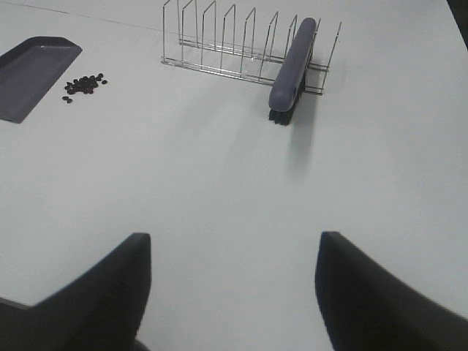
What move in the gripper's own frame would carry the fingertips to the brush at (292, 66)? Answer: Right 8.3 cm, up 2.1 cm, forward 37.9 cm.
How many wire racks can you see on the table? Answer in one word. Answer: One
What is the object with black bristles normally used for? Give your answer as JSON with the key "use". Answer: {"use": "sweeping or brushing up dirt and small bits"}
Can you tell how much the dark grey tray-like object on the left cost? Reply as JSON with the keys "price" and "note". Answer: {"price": null, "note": "I can't tell the price from the photo"}
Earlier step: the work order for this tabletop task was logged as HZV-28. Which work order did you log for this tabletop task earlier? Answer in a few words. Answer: Work order HZV-28
